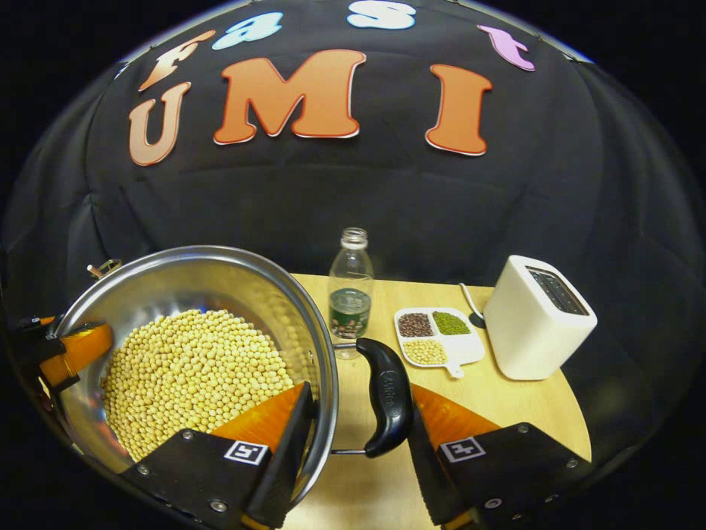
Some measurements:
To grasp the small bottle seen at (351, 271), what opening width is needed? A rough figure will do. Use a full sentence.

The small bottle seen at (351, 271) measures 5 centimeters across.

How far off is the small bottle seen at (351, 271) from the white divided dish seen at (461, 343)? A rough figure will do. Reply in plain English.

Straight-line distance, the white divided dish seen at (461, 343) to the small bottle seen at (351, 271): 26 centimeters.

